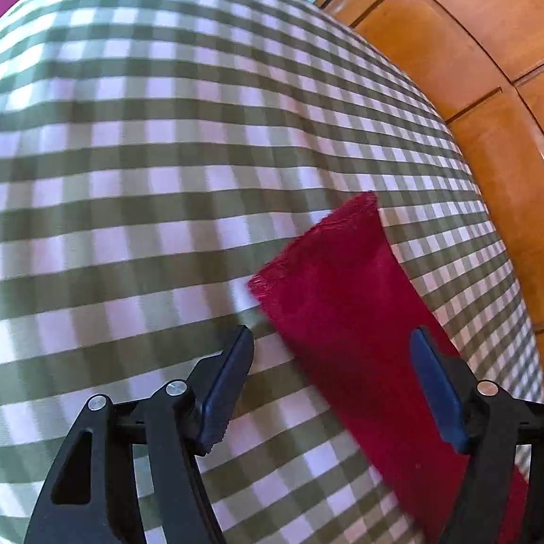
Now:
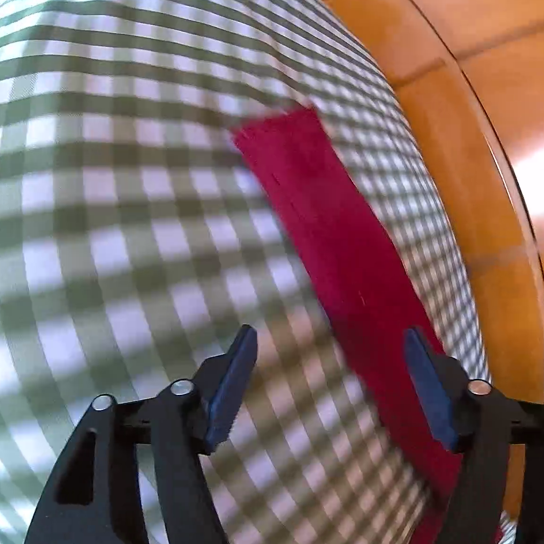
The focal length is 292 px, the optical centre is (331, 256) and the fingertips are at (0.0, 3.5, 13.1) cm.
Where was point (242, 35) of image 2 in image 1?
[251, 106]
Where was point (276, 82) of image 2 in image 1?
[304, 170]
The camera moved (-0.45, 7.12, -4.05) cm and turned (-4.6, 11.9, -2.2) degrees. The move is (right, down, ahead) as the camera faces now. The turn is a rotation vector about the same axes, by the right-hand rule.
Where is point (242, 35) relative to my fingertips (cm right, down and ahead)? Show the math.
Match in image 1: (251, 106)
Lens distortion: too large to triangulate
Depth by eye ≈ 17.7 cm
Right of the camera ≈ -7.1 cm
Down from the camera ≈ -17.7 cm
From the fingertips = (right, down, depth) − fingertips = (-7.1, -17.7, 17.7) − (0.0, 3.5, 13.1) = (-7.1, -21.2, 4.6) cm
Between the fingers? no
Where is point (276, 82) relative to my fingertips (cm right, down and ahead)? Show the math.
Match in image 1: (304, 170)
Lens distortion: too large to triangulate
Depth by eye ≈ 19.7 cm
Right of the camera ≈ -4.3 cm
Down from the camera ≈ -13.6 cm
From the fingertips = (right, down, depth) − fingertips = (-4.3, -13.6, 19.7) − (0.0, 3.5, 13.1) = (-4.3, -17.1, 6.6) cm
Between the fingers? no
